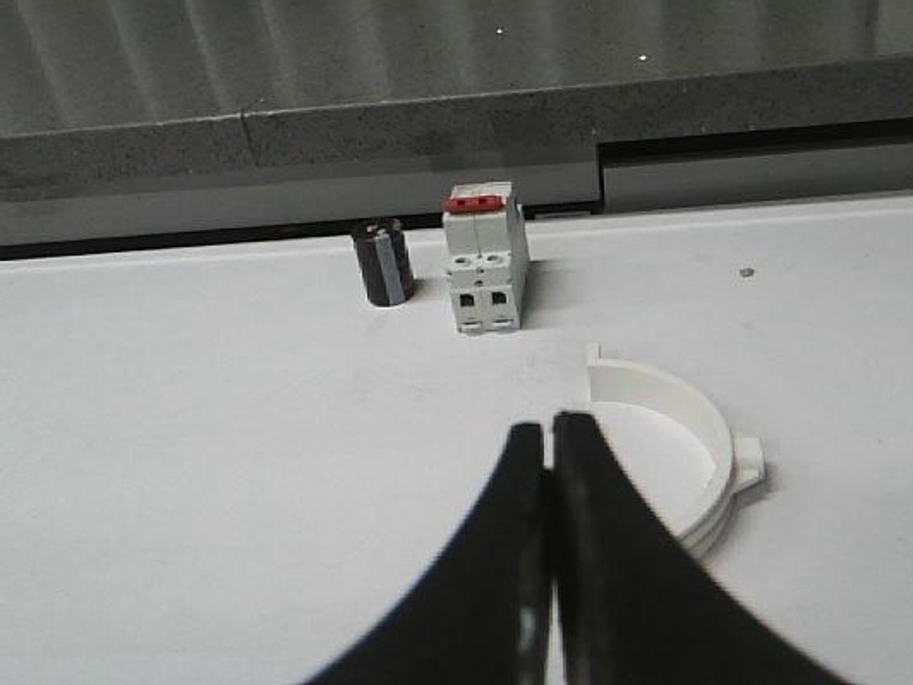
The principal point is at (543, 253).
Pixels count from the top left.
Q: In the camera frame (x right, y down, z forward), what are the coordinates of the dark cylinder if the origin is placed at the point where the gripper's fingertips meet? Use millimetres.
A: (-98, -25, 378)
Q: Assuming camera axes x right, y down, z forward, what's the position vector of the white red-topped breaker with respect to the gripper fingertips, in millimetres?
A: (-36, -27, 338)
